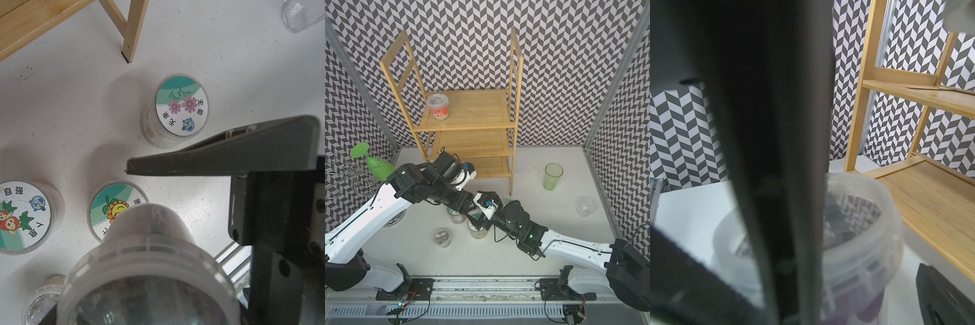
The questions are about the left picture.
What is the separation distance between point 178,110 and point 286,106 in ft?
0.920

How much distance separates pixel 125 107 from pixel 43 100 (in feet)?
0.426

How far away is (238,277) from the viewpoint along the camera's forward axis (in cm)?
41.1

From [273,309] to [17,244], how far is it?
0.250 meters

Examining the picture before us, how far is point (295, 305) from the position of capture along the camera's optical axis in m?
0.100

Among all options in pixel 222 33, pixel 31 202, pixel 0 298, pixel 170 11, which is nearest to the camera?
pixel 31 202

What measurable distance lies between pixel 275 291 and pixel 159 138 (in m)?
0.241

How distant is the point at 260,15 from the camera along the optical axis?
0.460m

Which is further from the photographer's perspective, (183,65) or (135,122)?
(183,65)

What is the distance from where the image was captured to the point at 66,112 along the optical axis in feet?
1.080

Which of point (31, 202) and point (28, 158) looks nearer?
point (31, 202)

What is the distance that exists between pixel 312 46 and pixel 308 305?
0.544 metres

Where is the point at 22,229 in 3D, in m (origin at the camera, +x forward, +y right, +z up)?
(0.225, -0.163, -0.073)

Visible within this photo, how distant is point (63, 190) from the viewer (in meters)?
0.320

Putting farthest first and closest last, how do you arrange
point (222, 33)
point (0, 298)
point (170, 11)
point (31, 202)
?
point (222, 33), point (170, 11), point (0, 298), point (31, 202)

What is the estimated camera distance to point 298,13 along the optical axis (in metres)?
0.443

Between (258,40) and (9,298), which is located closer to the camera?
(9,298)

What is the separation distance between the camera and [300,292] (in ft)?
0.318

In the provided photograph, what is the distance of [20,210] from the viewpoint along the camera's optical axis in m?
0.225

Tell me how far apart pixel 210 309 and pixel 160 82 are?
0.873ft

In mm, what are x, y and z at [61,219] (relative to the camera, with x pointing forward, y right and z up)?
(308, -156, -83)

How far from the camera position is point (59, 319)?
0.067 m

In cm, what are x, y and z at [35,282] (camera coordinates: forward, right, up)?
(29.6, -19.8, -17.6)
